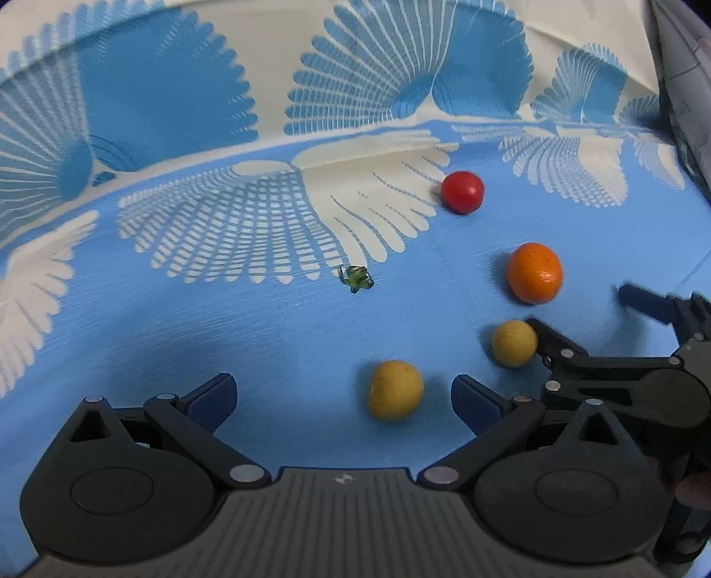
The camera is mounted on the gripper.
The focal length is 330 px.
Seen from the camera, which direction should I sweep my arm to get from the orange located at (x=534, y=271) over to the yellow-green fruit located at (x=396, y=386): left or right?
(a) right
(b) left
(b) left
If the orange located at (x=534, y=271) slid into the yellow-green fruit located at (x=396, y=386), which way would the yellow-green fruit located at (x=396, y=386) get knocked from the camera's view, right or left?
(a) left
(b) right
(a) left
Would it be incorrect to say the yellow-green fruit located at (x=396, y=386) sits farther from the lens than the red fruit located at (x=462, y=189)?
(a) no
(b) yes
(b) yes
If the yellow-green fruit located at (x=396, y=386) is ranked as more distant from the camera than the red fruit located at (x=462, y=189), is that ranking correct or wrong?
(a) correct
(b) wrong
(b) wrong
